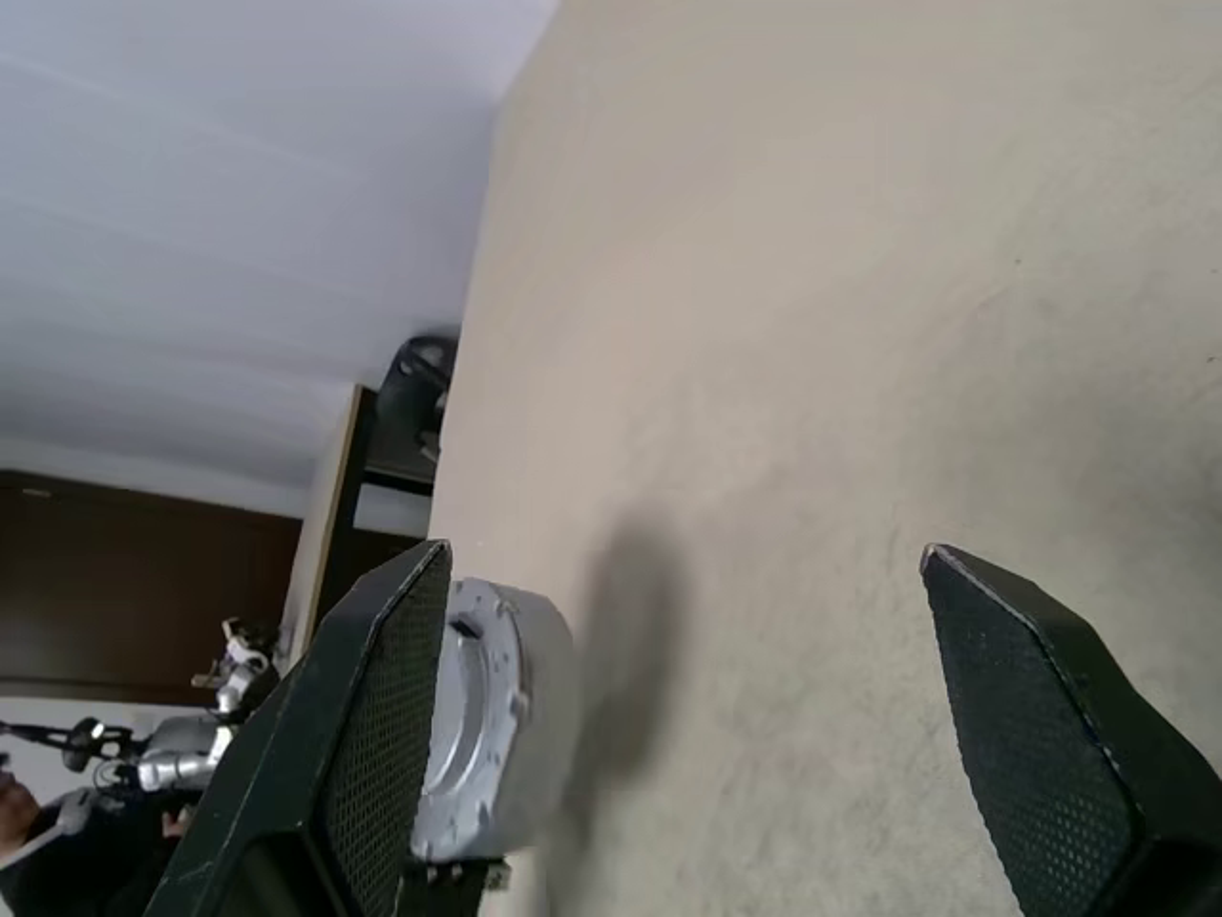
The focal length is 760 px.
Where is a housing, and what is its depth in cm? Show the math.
Pixel: (485, 717)
Edge pixels: (482, 858), (524, 592)
Span in the image = sqrt((524 - 482)**2 + (858 - 592)**2) = 269 px
True span ~ 8.2 cm
Depth = focal length * true span / span in the image = 760 * 8.2 / 269 = 23.2 cm
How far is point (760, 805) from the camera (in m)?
0.207
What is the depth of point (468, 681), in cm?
24.2
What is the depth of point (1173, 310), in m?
0.130
